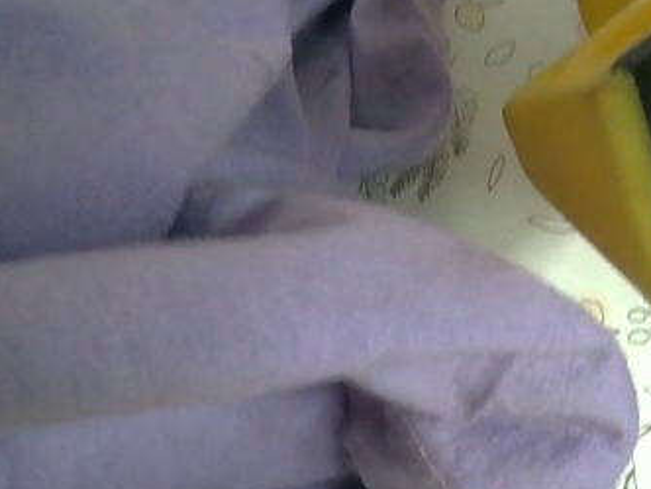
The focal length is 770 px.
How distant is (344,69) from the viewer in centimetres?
16.0

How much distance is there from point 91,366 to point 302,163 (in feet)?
0.231

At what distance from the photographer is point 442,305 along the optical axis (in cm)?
9.0

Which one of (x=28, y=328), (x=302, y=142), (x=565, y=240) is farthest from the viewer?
(x=565, y=240)

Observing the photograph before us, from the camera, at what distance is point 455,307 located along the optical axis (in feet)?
0.296

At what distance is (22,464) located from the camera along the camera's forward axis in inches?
4.36

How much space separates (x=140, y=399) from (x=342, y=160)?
7.7cm

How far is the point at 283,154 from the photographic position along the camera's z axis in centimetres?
14.4

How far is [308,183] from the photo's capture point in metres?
0.142

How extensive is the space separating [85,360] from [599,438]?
7.0 centimetres

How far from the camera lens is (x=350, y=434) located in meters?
0.130

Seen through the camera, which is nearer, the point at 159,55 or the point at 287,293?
the point at 287,293

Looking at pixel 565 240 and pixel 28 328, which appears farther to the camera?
pixel 565 240

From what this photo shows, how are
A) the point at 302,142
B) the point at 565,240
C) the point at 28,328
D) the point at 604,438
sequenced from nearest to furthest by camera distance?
the point at 28,328 → the point at 604,438 → the point at 302,142 → the point at 565,240

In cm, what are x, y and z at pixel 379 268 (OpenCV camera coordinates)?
(0.7, 0.3, 9.1)

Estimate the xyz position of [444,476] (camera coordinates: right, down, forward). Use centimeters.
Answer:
(1.7, 3.4, 10.8)

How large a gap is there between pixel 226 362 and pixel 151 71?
53 mm

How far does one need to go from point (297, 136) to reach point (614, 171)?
7.4 cm

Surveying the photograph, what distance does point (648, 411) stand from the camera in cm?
16.8

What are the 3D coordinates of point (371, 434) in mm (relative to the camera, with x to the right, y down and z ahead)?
(8, 32, 125)

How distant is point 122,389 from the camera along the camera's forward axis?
3.37 inches
